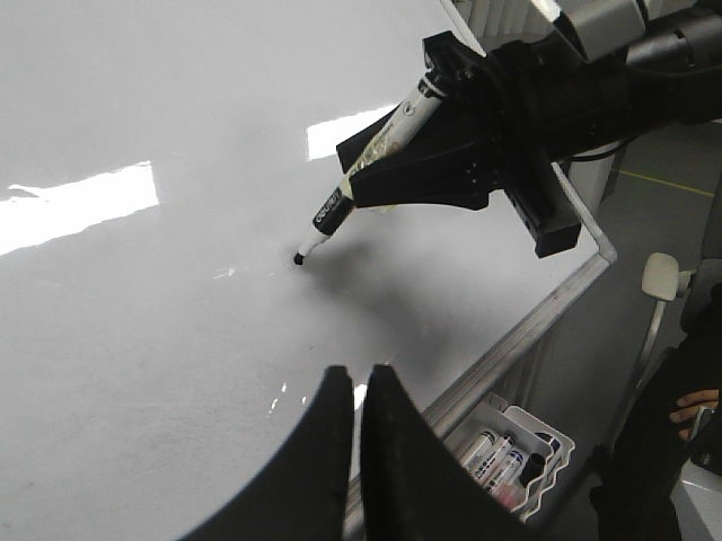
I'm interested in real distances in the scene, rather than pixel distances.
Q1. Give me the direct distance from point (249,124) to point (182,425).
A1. around 0.188m

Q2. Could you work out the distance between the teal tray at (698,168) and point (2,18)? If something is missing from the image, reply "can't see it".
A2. can't see it

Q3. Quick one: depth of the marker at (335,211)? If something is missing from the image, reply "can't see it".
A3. around 0.325m

